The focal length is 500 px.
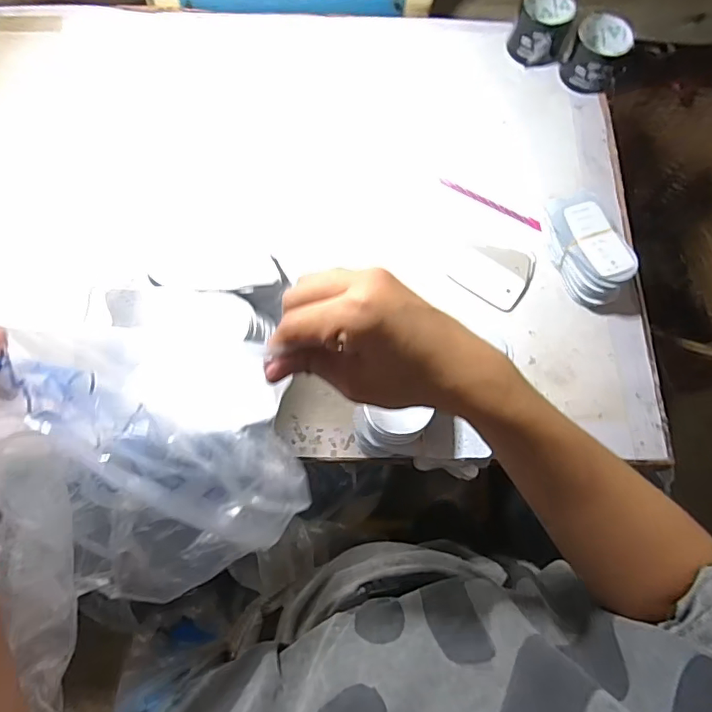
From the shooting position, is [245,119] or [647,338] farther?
[245,119]

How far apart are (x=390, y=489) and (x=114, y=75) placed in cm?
94.7

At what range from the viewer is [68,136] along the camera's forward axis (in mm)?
798

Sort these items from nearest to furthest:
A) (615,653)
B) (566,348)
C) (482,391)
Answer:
(482,391)
(615,653)
(566,348)

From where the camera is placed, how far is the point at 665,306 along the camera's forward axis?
165.4 cm

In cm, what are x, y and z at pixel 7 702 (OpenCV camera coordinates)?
(-19.2, 19.1, 28.0)

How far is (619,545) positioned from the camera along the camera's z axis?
30.9cm

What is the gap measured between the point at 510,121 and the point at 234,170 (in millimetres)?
488

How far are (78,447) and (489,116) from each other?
82.1cm

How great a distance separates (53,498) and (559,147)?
32.29 inches

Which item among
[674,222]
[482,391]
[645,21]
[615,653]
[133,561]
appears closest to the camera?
[482,391]

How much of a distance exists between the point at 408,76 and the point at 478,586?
0.847 meters

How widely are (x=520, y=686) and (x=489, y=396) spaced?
156 millimetres

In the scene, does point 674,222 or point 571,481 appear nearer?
point 571,481

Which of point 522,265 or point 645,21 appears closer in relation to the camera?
point 522,265

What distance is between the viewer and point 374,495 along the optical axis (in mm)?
1092

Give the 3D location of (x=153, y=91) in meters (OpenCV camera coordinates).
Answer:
(-0.353, -0.462, 0.856)

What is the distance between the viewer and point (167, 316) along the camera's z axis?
473mm

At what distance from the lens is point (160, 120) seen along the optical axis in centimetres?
87.1

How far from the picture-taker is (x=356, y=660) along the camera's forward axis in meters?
0.345

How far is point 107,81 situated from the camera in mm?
823

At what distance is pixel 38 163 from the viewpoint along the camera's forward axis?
2.546ft

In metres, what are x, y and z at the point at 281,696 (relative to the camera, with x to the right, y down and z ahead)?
(-0.054, 0.246, 0.367)
